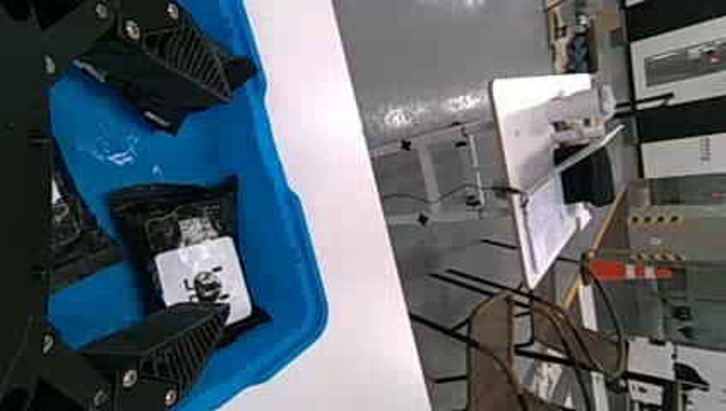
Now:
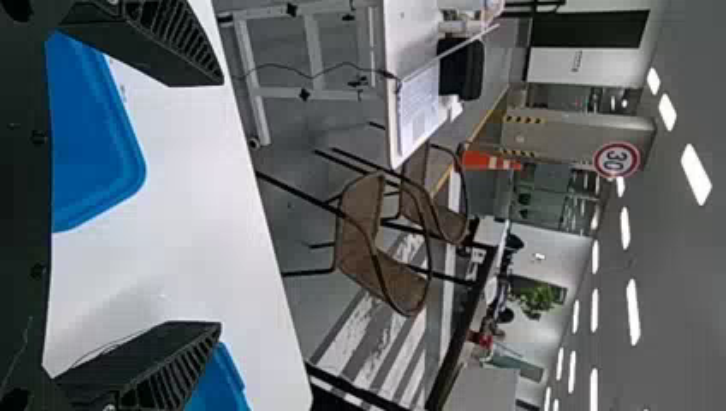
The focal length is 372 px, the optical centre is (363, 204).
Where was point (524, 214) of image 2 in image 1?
[687, 334]
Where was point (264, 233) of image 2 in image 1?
[417, 374]
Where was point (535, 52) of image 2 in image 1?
[646, 147]
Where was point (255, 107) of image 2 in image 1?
hidden
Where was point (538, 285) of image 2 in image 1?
out of view
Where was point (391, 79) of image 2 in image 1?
[516, 194]
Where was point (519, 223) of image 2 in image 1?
[686, 346]
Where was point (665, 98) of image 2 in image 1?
out of view
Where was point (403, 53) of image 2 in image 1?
[524, 168]
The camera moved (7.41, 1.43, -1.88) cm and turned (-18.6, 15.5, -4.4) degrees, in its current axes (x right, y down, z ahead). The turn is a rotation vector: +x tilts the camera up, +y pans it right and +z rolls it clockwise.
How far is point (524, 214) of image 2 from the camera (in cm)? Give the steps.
Match in image 1: (687, 334)
Lens distortion: small
Without the rotation = (687, 334) rotated by (18.6, -15.5, 4.4) degrees = (524, 214)
Shift in x = 524 - 524 = 0 px, too small to triangulate
Depth ~ 913.7 cm
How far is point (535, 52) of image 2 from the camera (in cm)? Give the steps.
Match in image 1: (646, 147)
Lens distortion: small
Without the rotation = (646, 147) rotated by (18.6, -15.5, 4.4) degrees = (536, 50)
Shift in y = 50 - 52 = -2 px, too small to triangulate
Depth ~ 853.6 cm
